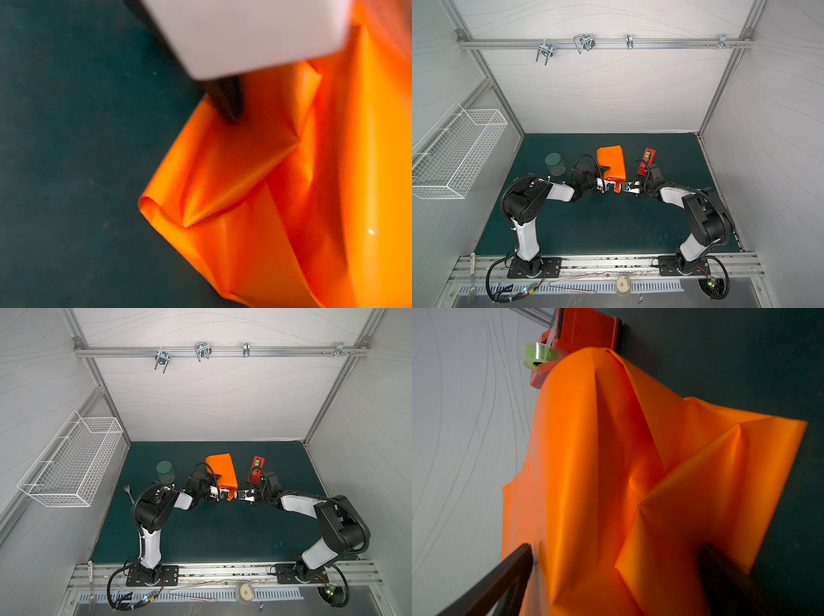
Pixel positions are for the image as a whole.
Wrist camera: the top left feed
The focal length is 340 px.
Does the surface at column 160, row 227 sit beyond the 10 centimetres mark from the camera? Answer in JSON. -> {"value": true}
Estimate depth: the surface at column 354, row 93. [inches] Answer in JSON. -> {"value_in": 4.5}
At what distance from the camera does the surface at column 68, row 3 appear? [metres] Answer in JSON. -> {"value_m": 0.163}
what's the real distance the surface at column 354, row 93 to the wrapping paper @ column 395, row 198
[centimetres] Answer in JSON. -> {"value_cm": 3.5}
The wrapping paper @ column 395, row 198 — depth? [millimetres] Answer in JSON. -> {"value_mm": 111}
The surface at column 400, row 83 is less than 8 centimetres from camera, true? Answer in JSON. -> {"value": false}
